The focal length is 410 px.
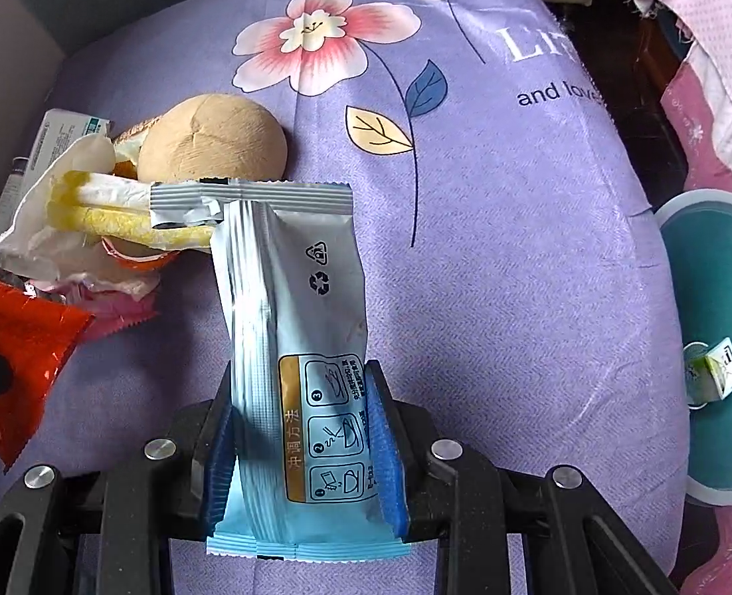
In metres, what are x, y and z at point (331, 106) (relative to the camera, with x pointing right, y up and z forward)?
(-0.021, 0.129, 0.255)

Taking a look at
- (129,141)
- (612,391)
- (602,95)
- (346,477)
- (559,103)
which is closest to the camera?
(346,477)

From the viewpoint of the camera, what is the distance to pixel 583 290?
18.5 centimetres

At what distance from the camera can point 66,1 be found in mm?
350

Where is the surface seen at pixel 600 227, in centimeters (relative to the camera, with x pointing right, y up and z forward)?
(12.9, 3.5, 19.3)

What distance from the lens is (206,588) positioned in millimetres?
158

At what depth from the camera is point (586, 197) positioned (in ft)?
0.66

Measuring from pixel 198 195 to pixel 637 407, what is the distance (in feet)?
0.67

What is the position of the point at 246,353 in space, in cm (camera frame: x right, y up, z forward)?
(-3.0, -1.4, 9.9)

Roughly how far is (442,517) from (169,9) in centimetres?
57.9

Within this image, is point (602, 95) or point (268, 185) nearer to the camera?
point (268, 185)

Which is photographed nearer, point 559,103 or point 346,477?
point 346,477

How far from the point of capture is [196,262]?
9.06 inches

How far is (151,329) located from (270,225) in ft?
0.50

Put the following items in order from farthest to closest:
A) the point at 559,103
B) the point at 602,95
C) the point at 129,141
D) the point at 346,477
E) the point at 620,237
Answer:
1. the point at 602,95
2. the point at 129,141
3. the point at 559,103
4. the point at 620,237
5. the point at 346,477

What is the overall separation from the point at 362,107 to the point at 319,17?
0.14 m

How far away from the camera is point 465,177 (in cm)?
21.9

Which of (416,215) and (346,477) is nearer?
(346,477)

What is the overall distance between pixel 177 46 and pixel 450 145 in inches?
12.59

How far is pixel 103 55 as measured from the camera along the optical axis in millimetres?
378

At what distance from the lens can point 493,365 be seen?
7.12 inches

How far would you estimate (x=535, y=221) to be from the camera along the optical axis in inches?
7.95

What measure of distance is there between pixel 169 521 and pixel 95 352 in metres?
0.21
